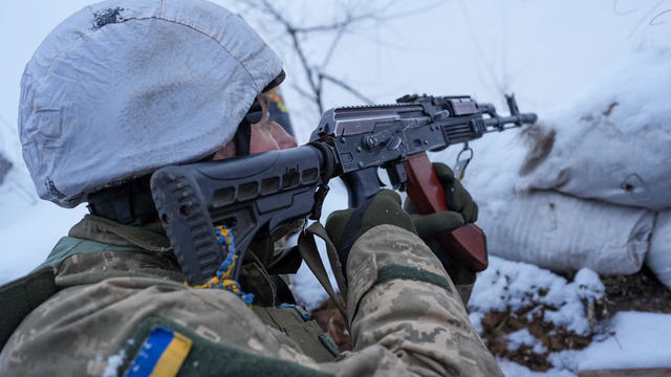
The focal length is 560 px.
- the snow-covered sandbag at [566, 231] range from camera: 1288 mm
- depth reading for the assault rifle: 762 mm
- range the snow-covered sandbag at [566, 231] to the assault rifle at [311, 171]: 778 mm
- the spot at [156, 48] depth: 661 mm
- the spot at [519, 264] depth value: 1358 mm
